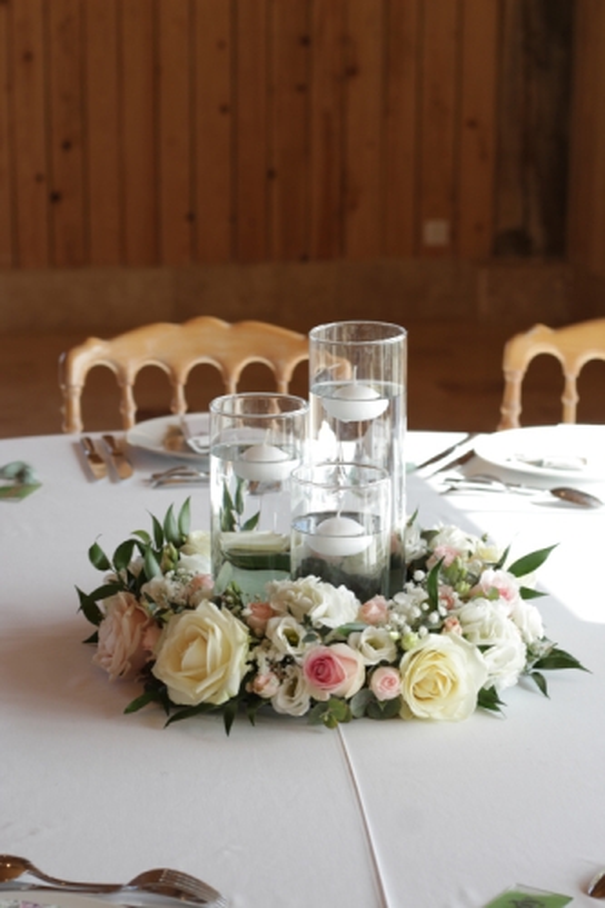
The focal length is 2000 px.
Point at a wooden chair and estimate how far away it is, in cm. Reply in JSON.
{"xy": [178, 358], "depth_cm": 289.4}
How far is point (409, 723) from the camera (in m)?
1.70
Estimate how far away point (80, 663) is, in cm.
180.2
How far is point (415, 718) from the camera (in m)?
1.70
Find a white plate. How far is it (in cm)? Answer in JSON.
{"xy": [158, 431], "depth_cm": 251.4}
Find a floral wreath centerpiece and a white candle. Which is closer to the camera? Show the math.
Floral wreath centerpiece: pixel (318, 631), depth ~ 167.6 cm
White candle: pixel (355, 404), depth ~ 185.5 cm
Comparison: 167.6 < 185.5
Answer: floral wreath centerpiece
